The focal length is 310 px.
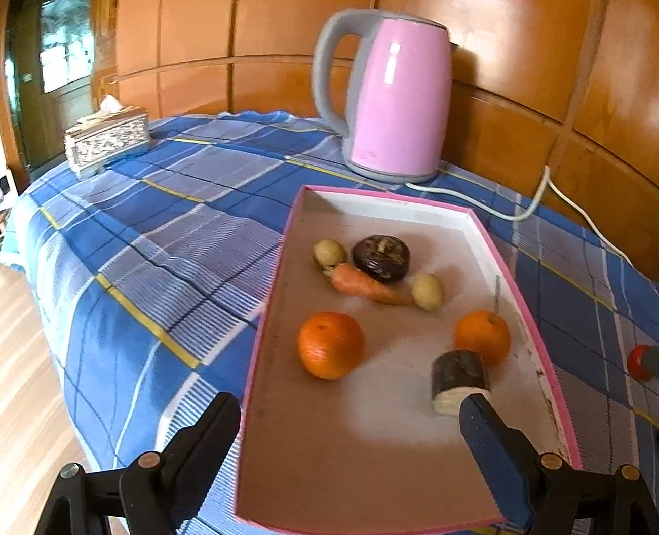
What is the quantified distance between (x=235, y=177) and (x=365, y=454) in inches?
14.55

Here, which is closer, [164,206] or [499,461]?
[499,461]

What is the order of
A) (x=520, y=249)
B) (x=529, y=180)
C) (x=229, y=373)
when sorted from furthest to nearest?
(x=529, y=180) > (x=520, y=249) > (x=229, y=373)

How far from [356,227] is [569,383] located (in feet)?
0.80

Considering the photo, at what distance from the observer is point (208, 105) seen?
29.50 inches

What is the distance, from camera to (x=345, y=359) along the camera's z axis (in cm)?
16.1

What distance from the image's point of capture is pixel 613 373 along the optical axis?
0.20 m

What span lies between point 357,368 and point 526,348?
12.5cm

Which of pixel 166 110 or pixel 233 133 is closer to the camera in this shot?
pixel 233 133

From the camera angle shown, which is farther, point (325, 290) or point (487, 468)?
point (325, 290)

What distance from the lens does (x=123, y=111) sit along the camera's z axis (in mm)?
448

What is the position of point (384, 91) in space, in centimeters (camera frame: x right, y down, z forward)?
(6.3, -22.2, 34.0)

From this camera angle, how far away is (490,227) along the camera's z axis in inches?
13.56

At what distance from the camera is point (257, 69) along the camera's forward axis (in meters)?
0.63

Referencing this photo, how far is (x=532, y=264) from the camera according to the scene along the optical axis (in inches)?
11.99

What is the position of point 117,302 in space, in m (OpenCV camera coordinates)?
(-0.175, 0.022, 0.212)

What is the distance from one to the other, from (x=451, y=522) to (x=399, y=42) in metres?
0.45

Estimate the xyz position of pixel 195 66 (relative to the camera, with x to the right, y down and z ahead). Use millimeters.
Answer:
(-382, -583, 692)

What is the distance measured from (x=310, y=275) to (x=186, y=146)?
1.462 feet

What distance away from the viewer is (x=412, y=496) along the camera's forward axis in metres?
0.12

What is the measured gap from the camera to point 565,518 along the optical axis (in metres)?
0.04

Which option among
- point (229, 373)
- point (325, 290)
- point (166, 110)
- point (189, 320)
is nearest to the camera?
point (229, 373)

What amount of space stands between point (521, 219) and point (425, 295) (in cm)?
25.6
